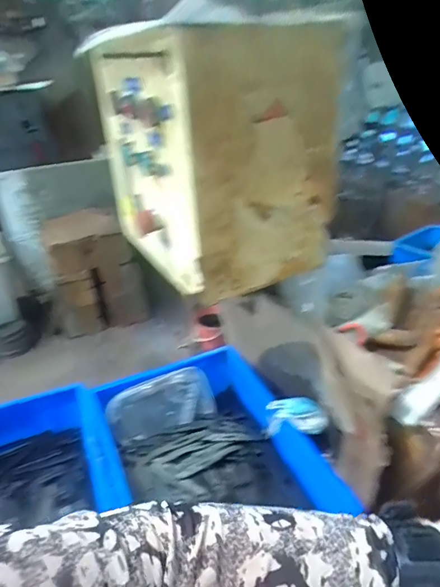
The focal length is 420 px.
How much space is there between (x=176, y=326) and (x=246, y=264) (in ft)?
5.789

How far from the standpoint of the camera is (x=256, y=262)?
1.711 ft

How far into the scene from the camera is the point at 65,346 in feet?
7.425

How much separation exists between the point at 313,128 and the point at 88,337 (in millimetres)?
2047

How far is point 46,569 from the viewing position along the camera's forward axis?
168 millimetres

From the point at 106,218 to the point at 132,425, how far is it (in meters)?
1.875

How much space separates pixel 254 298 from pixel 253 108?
320 mm

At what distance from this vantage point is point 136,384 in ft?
2.662

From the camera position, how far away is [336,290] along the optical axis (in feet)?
2.426

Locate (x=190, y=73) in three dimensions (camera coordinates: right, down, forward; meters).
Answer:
(-0.028, -0.204, 0.388)

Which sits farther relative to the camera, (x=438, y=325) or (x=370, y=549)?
(x=438, y=325)

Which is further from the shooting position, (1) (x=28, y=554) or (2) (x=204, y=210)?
(2) (x=204, y=210)

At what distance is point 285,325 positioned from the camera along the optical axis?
0.717 metres

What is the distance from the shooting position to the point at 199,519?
23.0 centimetres

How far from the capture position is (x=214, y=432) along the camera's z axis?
770 millimetres

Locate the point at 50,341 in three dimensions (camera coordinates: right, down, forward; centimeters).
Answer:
(-96.3, 27.2, 238.1)

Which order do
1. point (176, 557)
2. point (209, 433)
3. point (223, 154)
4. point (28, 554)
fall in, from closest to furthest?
point (28, 554) < point (176, 557) < point (223, 154) < point (209, 433)

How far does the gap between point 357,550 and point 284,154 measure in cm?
39.5

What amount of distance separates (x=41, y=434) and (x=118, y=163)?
1.786 feet

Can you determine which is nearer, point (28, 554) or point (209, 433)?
point (28, 554)

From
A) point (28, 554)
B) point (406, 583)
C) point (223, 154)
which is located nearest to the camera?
point (28, 554)

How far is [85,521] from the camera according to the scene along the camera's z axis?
0.687ft

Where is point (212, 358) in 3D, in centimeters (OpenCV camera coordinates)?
(-1.6, 13.5, 86.5)
